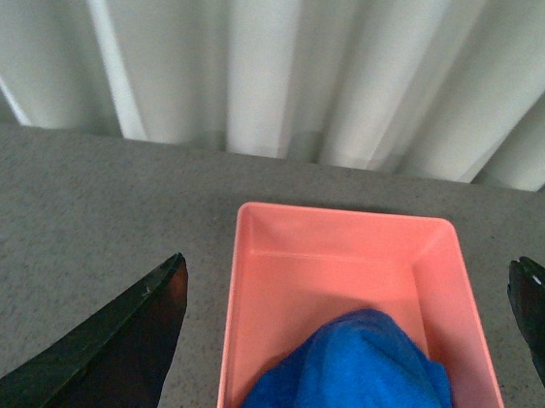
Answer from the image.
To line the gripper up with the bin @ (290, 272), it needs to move 3.4 cm left.
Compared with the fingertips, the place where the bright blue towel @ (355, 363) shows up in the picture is lower.
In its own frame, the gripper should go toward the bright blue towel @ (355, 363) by 3.1 cm right and 23.6 cm down.
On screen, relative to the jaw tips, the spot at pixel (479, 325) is lower.
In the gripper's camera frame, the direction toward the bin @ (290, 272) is down.
